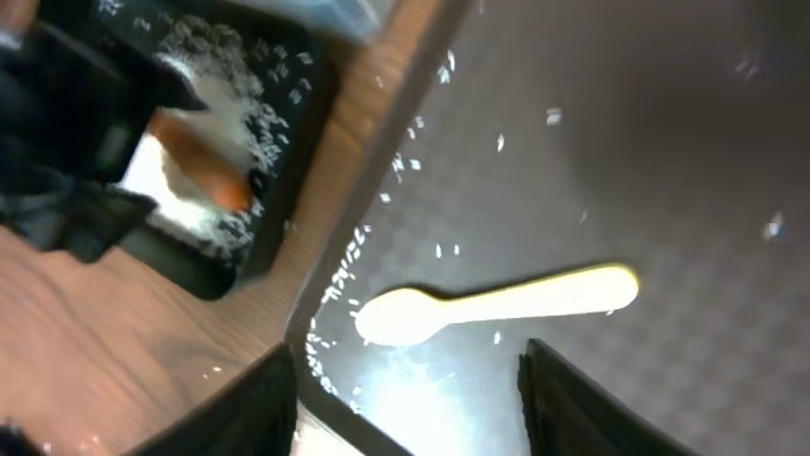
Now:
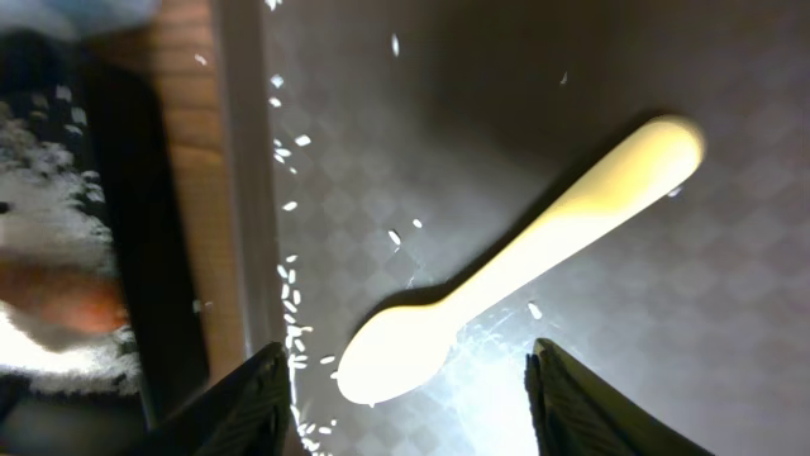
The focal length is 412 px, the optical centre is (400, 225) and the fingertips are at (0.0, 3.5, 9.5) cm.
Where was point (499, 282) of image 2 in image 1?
[483, 309]
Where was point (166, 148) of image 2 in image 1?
[326, 119]
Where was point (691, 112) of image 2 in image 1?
[641, 272]
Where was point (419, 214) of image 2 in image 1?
[459, 246]
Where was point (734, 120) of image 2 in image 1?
[662, 289]
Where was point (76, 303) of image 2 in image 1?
[222, 183]
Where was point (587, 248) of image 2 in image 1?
[545, 318]
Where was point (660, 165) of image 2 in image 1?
[607, 291]
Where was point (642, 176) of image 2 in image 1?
[594, 293]
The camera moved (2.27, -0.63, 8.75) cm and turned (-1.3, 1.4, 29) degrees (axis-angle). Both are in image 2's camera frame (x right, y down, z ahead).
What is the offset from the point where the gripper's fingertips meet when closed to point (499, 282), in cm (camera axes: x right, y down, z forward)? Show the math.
Match in image 1: (483, 309)
Lens distortion: small
Corrected for the turn = (483, 309) rotated by (1.3, -1.4, -29) degrees = (500, 252)
Parallax in y = 252 - 282 = -30 px
Pixels from centre = 252 - 225 = 27 px
Depth = (focal length * move down - pixels from centre * move ahead) / parallax = (412 * (-0.63) - 27 * 8.75) / (-30) = (-259.56 - 236.25) / (-30) = -495.81 / (-30) = 16.5 cm
Right of the camera = (x - centre x) * depth / focal length = (499 - 400) * 16.5 / 412 = 4.0 cm
Down from the camera = (y - centre y) * depth / focal length = (282 - 225) * 16.5 / 412 = 2.3 cm
Offset = (right, down, depth) - fingertips = (4.0, 2.3, 16.5) - (0.0, 3.5, 9.5) = (4.0, -1.2, 7.0) cm
Between the fingers? no
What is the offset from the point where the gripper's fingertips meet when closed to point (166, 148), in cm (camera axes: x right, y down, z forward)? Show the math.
Match in image 1: (326, 119)
Lens distortion: small
Corrected for the turn = (326, 119) rotated by (1.3, -1.4, -29) degrees = (271, 161)
Parallax in x = 271 - 166 = 105 px
Pixels from centre = 271 - 400 = -129 px
Depth = (focal length * move right - pixels from centre * move ahead) / parallax = (412 * 2.27 - (-129) * 8.75) / 105 = (935.24 - (-1128.75)) / 105 = 2063.99 / 105 = 19.7 cm
Right of the camera: about -11.4 cm
Down from the camera: about -3.7 cm
Offset = (right, down, depth) - fingertips = (-11.4, -3.7, 19.7) - (0.0, 3.5, 9.5) = (-11.4, -7.2, 10.2) cm
Between the fingers? no
